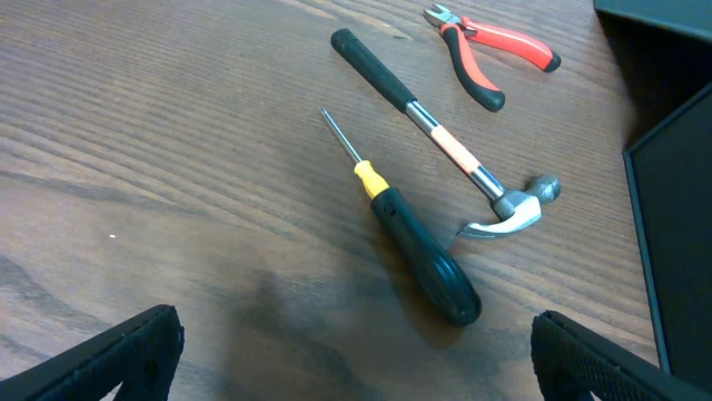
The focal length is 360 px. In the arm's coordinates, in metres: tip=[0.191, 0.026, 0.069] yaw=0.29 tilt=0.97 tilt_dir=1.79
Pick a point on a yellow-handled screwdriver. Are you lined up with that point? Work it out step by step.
Yellow-handled screwdriver: pixel (441, 277)
Spot straight below the gripper: (338, 359)
Gap right in the image ≈ 0.046 m
Gap up in the image ≈ 0.034 m
Image right, in the arm's axes = (cos(yaw), sin(yaw)) = (cos(0.29), sin(0.29)) = (0.958, 0.286)
Image up, in the arm's axes = (-sin(yaw), cos(yaw)) = (-0.286, 0.958)
Move = gap right × image right + gap up × image up = 0.046 × (0.958, 0.286) + 0.034 × (-0.286, 0.958) = (0.034, 0.046) m
Target = tip + move = (0.191, 0.026) + (0.034, 0.046) = (0.225, 0.072) m
Length of the move = √(0.034² + 0.046²) = 0.057 m
Lined up (within 0.02 m)? 0.057 ≥ 0.02, so no
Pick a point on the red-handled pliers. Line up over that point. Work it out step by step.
Red-handled pliers: pixel (458, 28)
Spot straight below the gripper: (338, 359)
Gap right in the image ≈ 0.082 m
Gap up in the image ≈ 0.227 m
Image right, in the arm's axes = (cos(yaw), sin(yaw)) = (cos(0.29), sin(0.29)) = (0.958, 0.286)
Image up, in the arm's axes = (-sin(yaw), cos(yaw)) = (-0.286, 0.958)
Move = gap right × image right + gap up × image up = 0.082 × (0.958, 0.286) + 0.227 × (-0.286, 0.958) = (0.014, 0.241) m
Target = tip + move = (0.191, 0.026) + (0.014, 0.241) = (0.205, 0.267) m
Length of the move = √(0.014² + 0.241²) = 0.241 m
Lined up before moving (within 0.02 m)? 0.241 ≥ 0.02, so no
